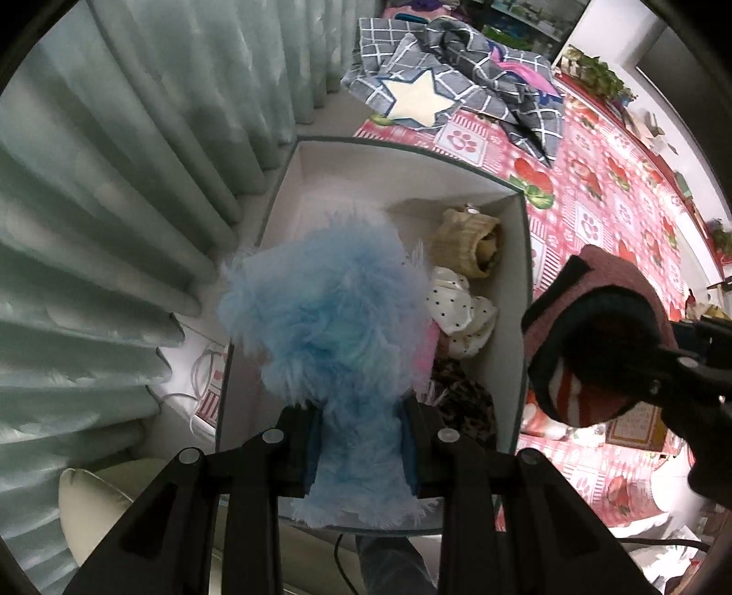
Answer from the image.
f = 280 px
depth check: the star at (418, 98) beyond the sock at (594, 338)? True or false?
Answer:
true
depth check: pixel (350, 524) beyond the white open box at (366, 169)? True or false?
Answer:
false
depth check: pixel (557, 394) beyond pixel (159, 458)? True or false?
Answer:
false
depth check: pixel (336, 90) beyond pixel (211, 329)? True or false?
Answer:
true
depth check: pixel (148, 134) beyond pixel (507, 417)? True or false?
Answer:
true
